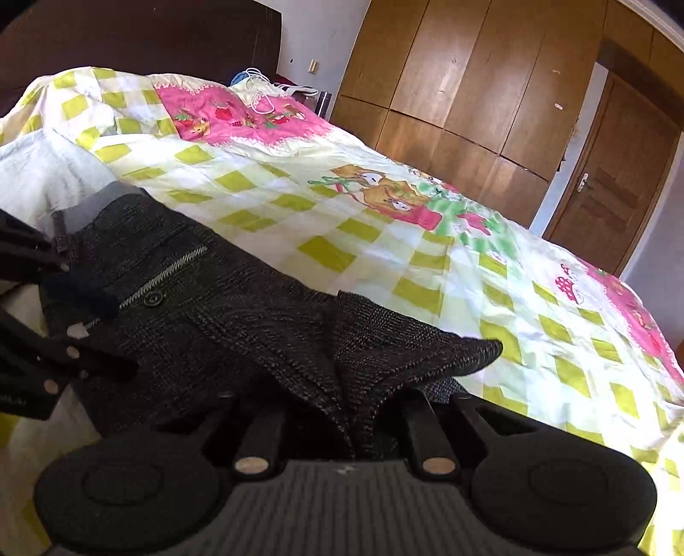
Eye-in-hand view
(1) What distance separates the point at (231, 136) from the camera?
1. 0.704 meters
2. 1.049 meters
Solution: 1. 0.704 meters
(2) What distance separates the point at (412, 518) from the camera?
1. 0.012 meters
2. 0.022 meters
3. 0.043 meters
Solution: 3. 0.043 meters
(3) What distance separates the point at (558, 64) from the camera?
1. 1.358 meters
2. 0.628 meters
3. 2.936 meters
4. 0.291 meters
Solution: 1. 1.358 meters
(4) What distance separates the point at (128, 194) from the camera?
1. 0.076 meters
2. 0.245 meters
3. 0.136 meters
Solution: 2. 0.245 meters
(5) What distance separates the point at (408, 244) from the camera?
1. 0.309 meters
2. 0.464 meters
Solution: 2. 0.464 meters
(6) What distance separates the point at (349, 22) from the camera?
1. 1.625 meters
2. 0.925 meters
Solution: 1. 1.625 meters
